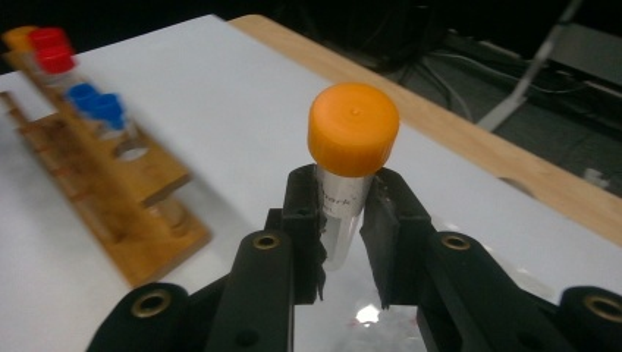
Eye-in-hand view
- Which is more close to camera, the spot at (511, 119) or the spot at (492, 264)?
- the spot at (492, 264)
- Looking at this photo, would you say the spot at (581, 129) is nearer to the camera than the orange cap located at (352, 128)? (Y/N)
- N
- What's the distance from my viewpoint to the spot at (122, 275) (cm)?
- 23.1 cm
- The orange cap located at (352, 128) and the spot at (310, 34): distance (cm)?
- 160.8 cm
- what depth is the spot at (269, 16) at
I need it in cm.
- 148.7 cm
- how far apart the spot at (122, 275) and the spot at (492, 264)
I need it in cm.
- 24.8 cm
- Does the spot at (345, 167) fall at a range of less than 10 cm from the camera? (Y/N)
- Y
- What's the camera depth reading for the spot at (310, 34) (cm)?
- 152.3 cm
